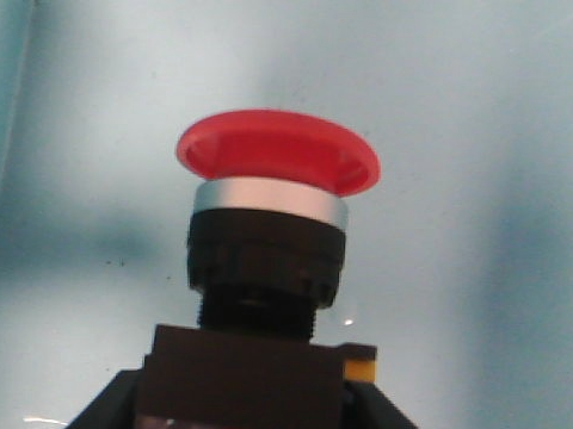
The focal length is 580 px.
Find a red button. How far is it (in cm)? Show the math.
Pixel: (288, 145)
Opposite edges: (182, 136), (378, 162)
Span in pixels = sqrt((378 - 182)^2 + (162 - 136)^2) = 198 px
True span: about 3.7 cm
Distance from the camera = focal length * true span / span in pixels = 580 * 3.7 / 198 = 10.8 cm
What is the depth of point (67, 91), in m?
0.196
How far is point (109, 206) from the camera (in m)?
0.196
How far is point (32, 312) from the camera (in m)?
0.190
